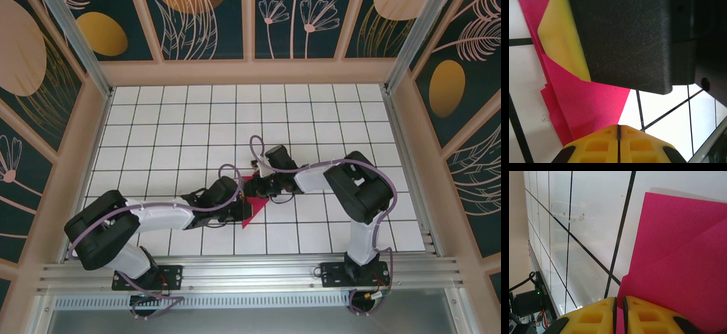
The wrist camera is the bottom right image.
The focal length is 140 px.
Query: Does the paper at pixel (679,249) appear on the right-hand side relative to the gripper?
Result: yes
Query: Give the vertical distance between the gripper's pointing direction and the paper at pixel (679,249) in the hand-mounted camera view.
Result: up 4.7cm
